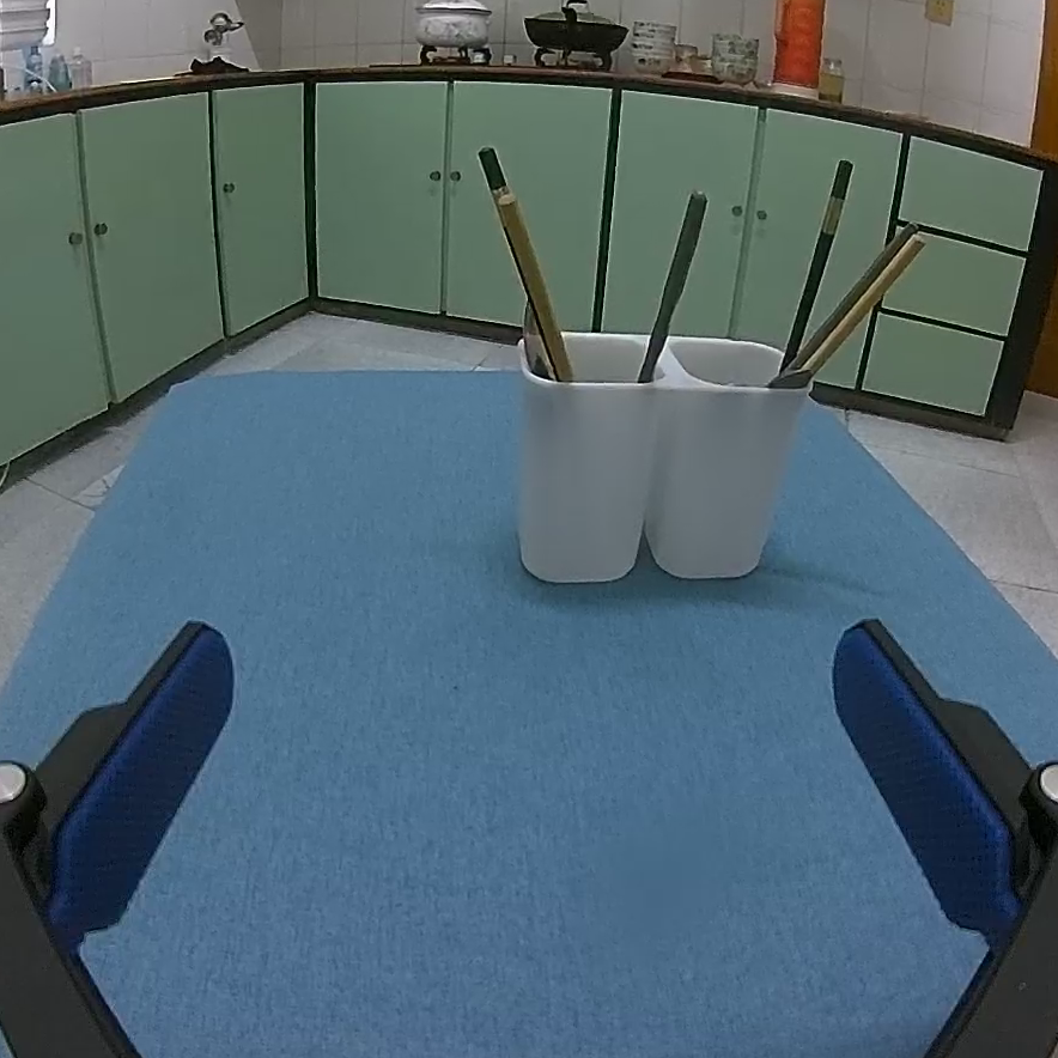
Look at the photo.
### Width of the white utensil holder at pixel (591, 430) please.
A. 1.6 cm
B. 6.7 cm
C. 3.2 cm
B.

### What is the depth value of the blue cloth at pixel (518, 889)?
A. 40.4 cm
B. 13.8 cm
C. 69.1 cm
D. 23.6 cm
D.

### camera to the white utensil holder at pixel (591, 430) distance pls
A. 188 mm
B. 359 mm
B.

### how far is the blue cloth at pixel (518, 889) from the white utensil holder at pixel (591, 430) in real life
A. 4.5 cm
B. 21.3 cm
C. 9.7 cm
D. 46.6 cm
B.

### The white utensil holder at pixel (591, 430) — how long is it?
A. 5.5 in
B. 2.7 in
A.

